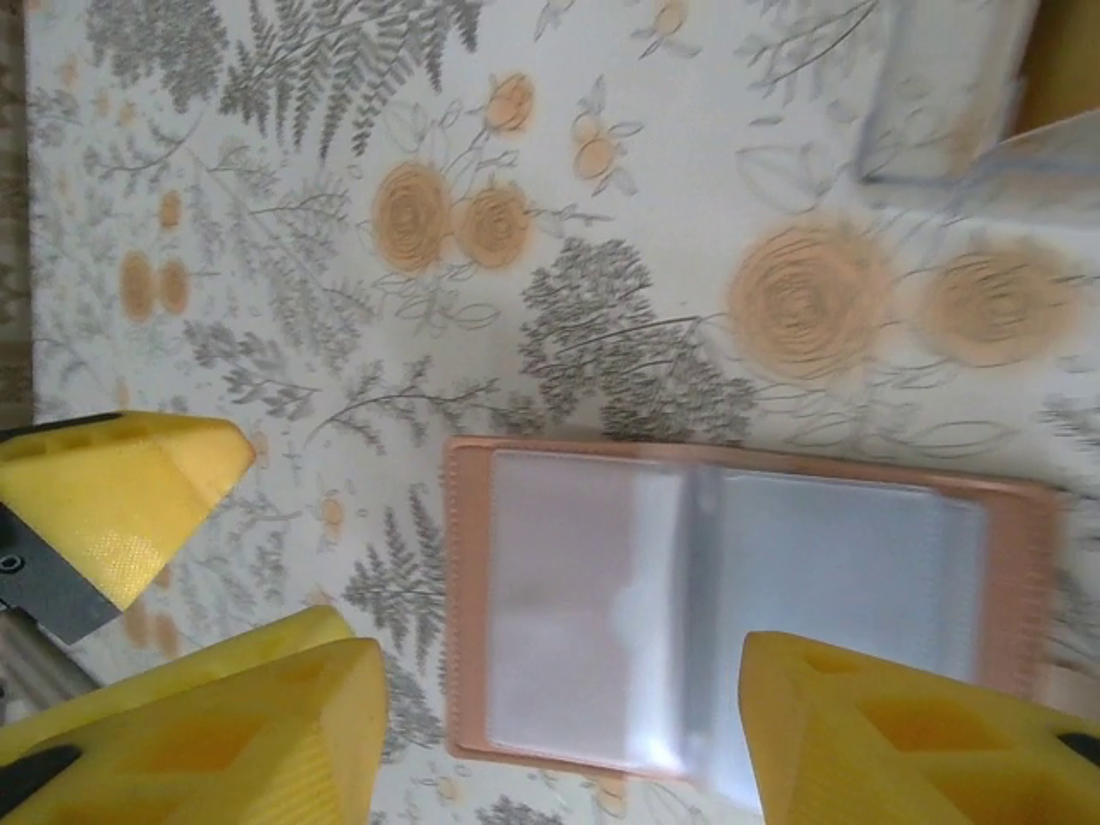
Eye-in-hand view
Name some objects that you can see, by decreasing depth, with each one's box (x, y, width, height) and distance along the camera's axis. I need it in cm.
clear plastic box: [856, 0, 244, 225]; 15.3 cm
brown leather card holder: [445, 437, 614, 336]; 15.2 cm

